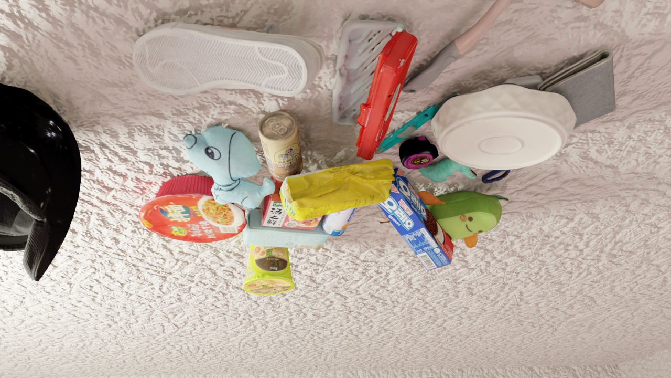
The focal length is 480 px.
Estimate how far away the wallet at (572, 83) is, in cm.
70.4
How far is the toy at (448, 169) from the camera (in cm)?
86.4
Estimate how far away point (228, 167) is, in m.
0.76
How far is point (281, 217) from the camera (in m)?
0.91
